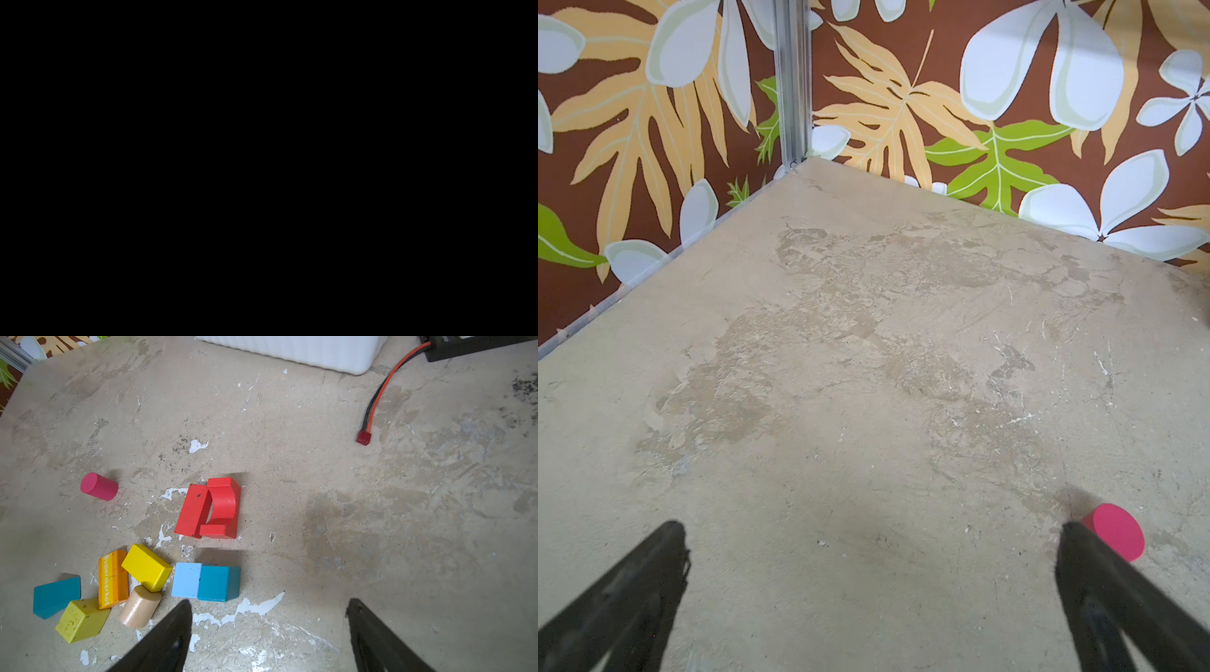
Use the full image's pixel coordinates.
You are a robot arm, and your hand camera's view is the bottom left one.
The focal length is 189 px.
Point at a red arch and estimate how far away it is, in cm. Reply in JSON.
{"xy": [224, 508], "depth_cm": 22.0}
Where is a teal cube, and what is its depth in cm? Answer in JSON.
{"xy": [218, 583], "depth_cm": 17.7}
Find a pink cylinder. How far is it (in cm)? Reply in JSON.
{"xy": [98, 486], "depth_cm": 26.2}
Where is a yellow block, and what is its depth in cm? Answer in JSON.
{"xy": [147, 567], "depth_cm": 21.9}
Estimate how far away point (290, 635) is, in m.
0.176
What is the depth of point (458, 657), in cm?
14.5
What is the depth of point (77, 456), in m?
0.335
